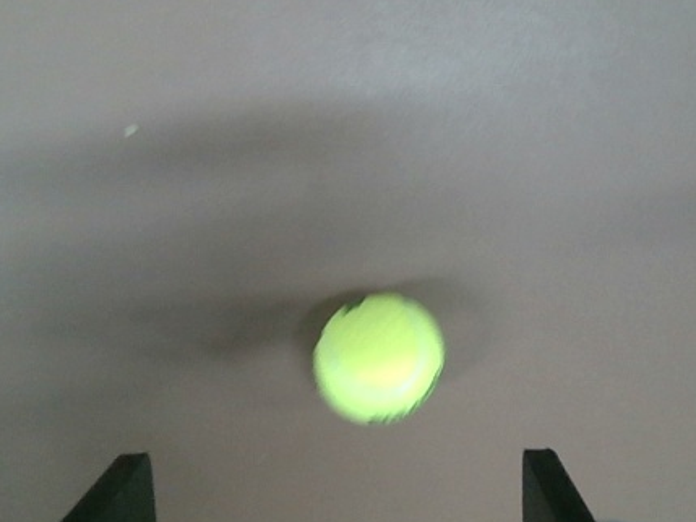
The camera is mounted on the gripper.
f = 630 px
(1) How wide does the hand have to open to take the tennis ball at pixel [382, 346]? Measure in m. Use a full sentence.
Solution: Side to side, the width of the tennis ball at pixel [382, 346] is about 0.066 metres.
